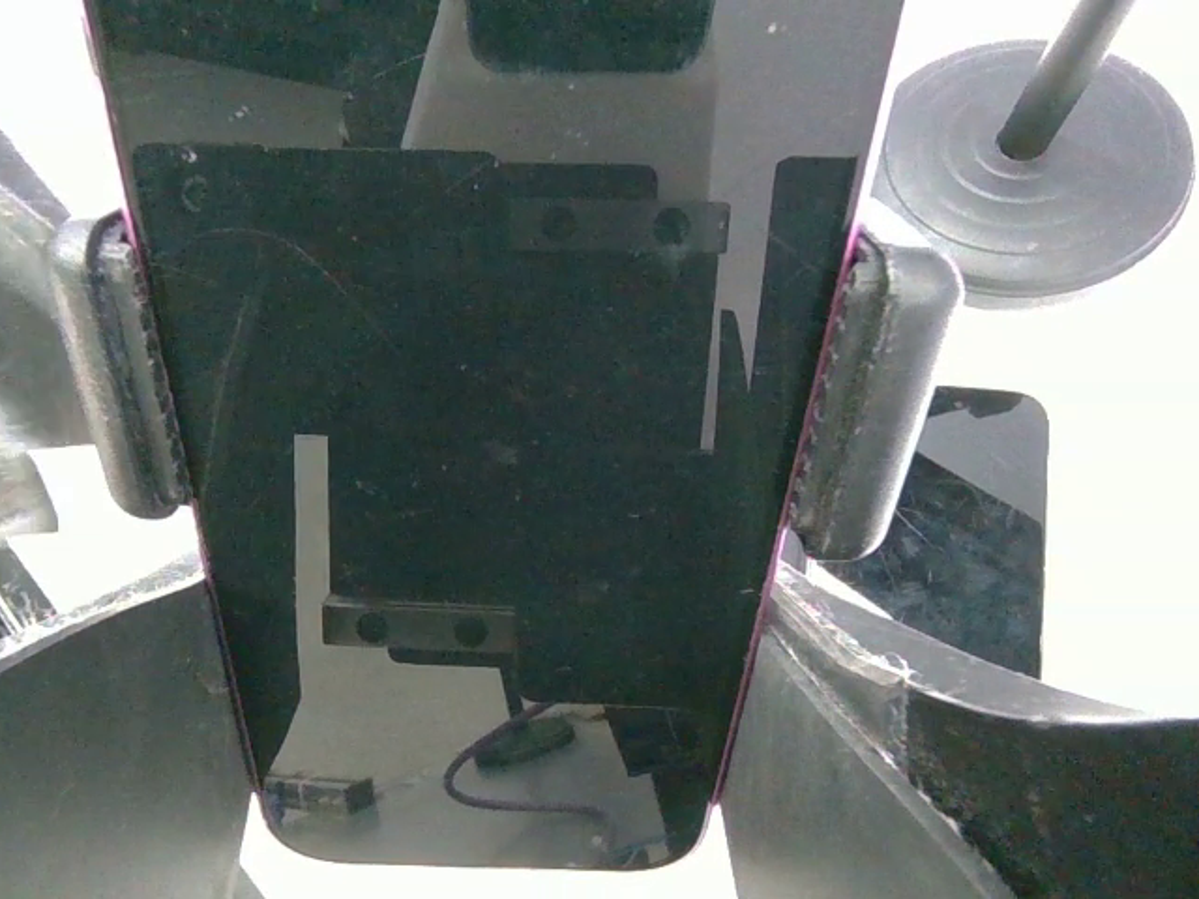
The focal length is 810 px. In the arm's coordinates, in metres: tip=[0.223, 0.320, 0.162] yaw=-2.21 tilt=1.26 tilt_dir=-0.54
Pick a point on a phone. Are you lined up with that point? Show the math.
Phone: at (493, 206)
Spot straight below the gripper: (487, 545)
Error right in the image ~ 0.026 m
Error up in the image ~ 0.010 m
Image right, in the arm's axes = (cos(yaw), sin(yaw)) = (cos(-2.21), sin(-2.21)) = (-0.597, -0.803)
Image up, in the arm's axes = (-sin(yaw), cos(yaw)) = (0.803, -0.597)
Move = error right * image right + error up * image up = 0.026 * (-0.597, -0.803) + 0.010 * (0.803, -0.597) = (-0.007, -0.027) m
Target = tip + move = (0.223, 0.320) + (-0.007, -0.027) = (0.216, 0.293) m
Distance to move = sqrt((-0.007)**2 + (-0.027)**2) = 0.028 m
Lined up (within 0.02 m)? 0.028 >= 0.02, so no
